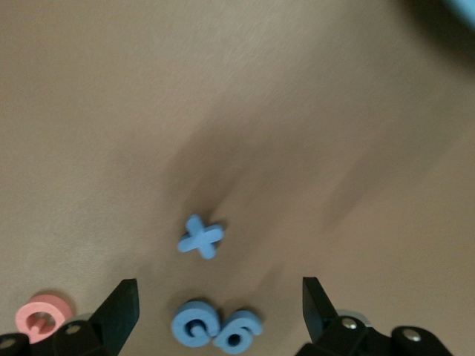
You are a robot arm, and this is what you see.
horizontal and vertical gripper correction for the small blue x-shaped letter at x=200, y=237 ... 1.3 cm to the left, 2.0 cm up
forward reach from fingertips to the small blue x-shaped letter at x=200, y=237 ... 2.1 cm
